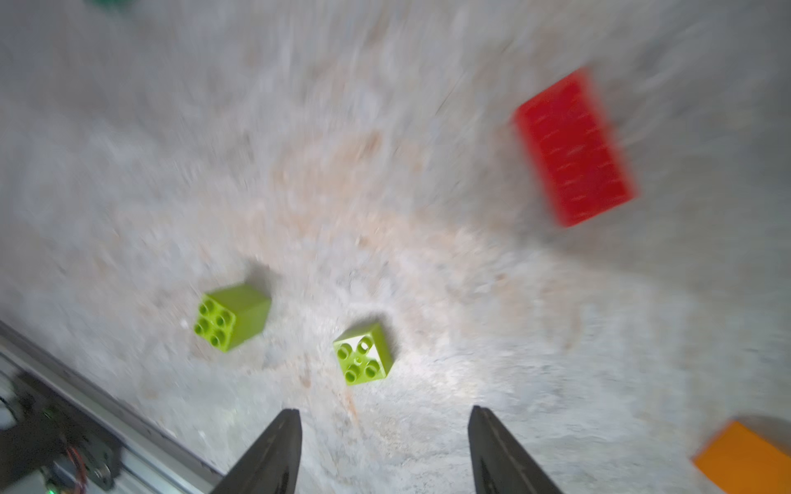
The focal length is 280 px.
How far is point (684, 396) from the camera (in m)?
0.154
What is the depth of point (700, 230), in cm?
14.2
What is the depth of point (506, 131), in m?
0.162
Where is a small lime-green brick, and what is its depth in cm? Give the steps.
Pixel: (363, 354)
Edges: (338, 361), (388, 346)
Size in the image = sqrt((388 - 338)^2 + (361 - 346)^2) = 52 px
Physical size: about 3.7 cm
Depth = focal length * physical size / size in the image = 280 * 3.7 / 52 = 19.9 cm
